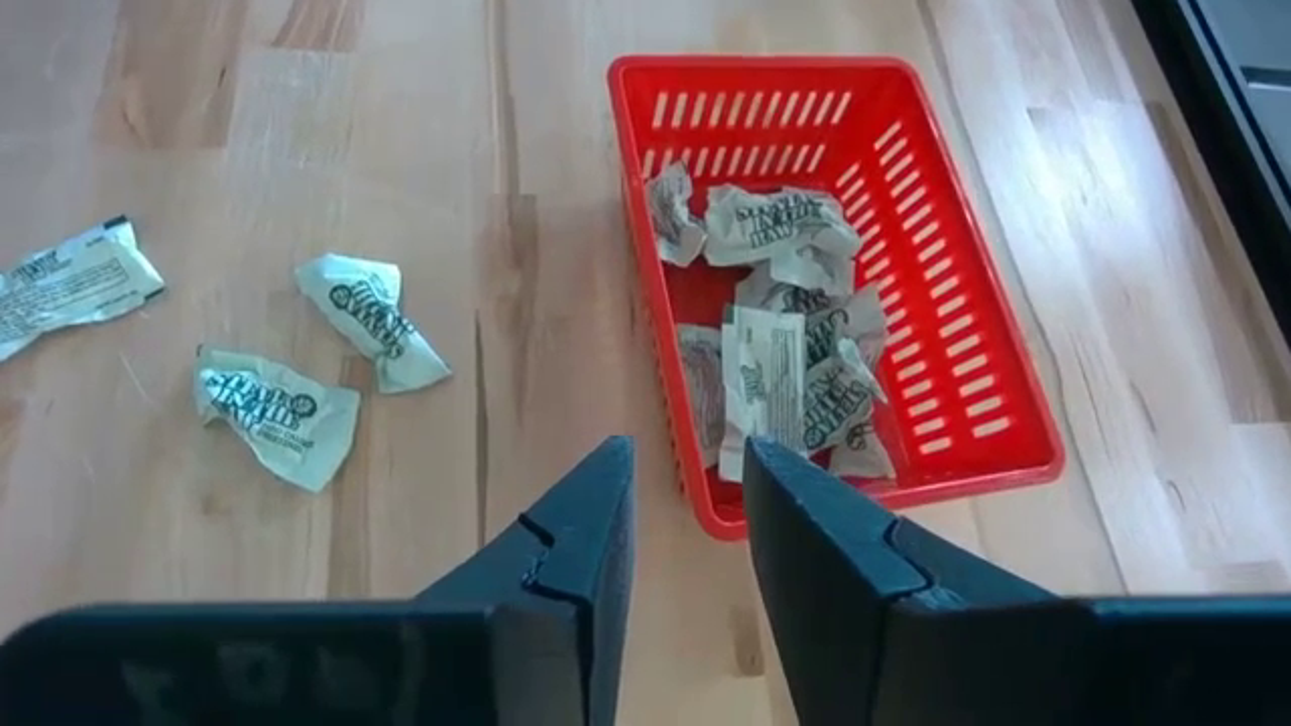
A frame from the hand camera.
Tell me the width of the pale packet at column 289, row 414 in the real world. I need it in centimeters. Answer in a sentence.
A grasp on the pale packet at column 289, row 414 requires a jaw opening of about 2.9 cm.
Need the farther of the red basket and the pale packet at column 289, row 414 from the camera. Answer in a sentence.
Of the two, the red basket and the pale packet at column 289, row 414, the farther is the red basket.
The length of the pale packet at column 289, row 414 is what? I need it in centimeters. Answer in a sentence.
Taking its longest dimension, the pale packet at column 289, row 414 measures about 4.7 cm.
